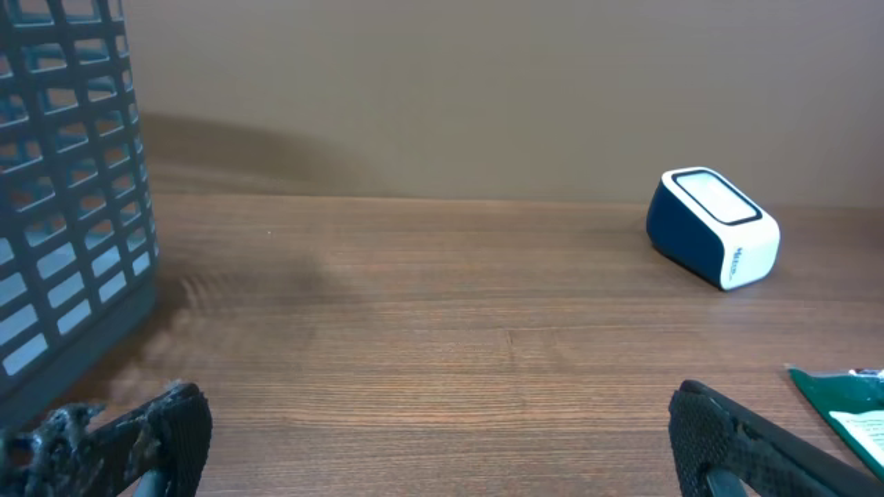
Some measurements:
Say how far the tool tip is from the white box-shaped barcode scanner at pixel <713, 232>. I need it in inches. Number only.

17.0

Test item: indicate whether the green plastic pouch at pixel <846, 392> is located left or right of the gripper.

right

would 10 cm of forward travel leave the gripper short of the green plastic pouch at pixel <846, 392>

Yep

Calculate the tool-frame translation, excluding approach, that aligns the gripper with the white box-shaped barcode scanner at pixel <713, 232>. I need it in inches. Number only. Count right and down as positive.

10.4, 4.1

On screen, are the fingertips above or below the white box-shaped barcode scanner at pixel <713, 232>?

Below

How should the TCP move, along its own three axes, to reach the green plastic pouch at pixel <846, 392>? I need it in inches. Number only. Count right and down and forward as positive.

11.9, 6.7, 7.1

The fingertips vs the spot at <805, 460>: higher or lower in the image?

Higher

